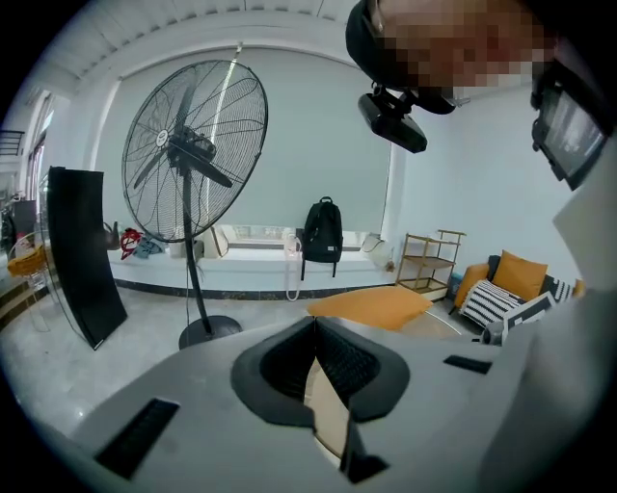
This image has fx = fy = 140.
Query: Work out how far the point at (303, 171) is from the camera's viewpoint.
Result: It's roughly 112.0cm from the lens.
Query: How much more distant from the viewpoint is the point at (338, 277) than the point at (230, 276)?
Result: 20.8cm more distance.
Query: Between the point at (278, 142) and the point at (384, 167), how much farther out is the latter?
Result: That's about 26.0cm.
